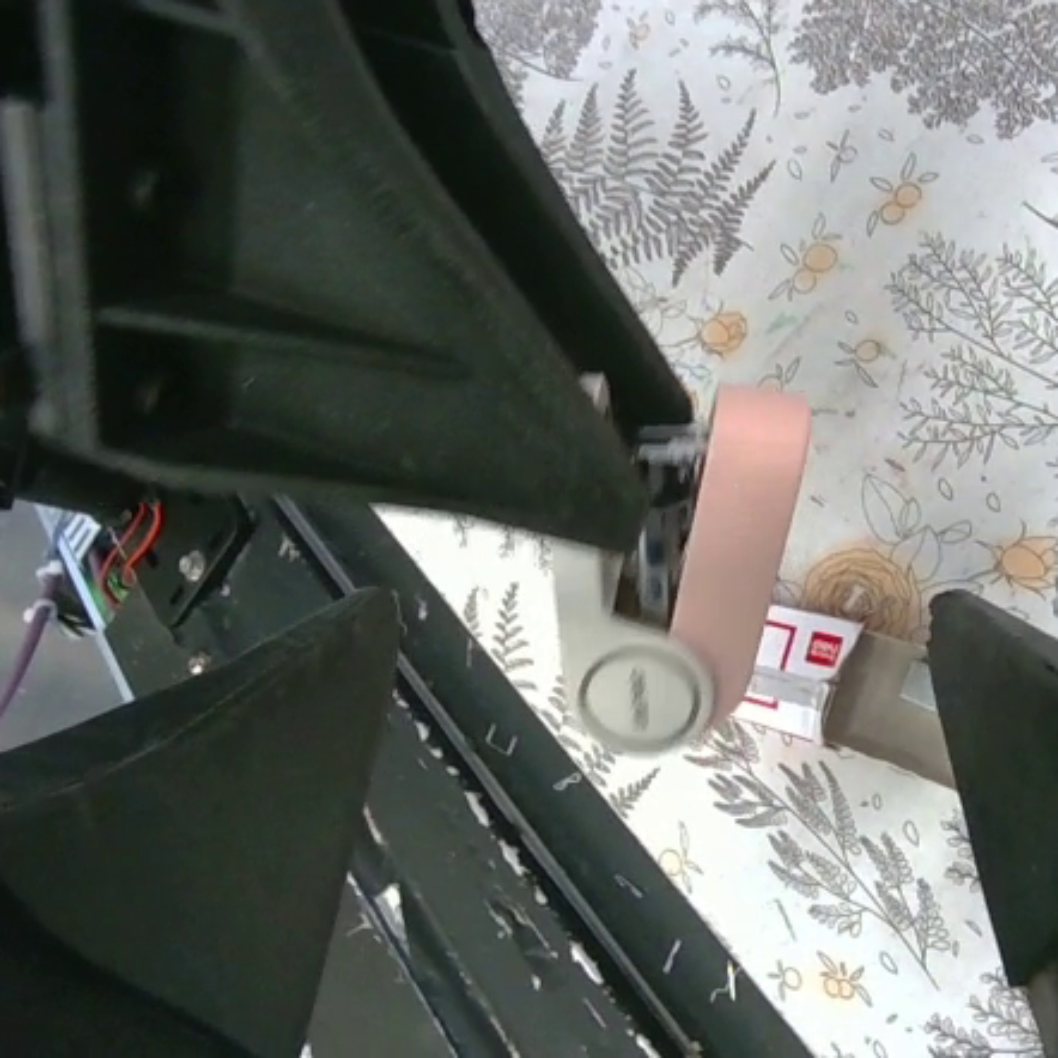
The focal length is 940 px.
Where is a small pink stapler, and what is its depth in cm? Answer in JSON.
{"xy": [661, 625], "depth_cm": 16.0}
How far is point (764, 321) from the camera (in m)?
0.345
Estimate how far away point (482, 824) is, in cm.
35.0
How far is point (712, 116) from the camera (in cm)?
38.2
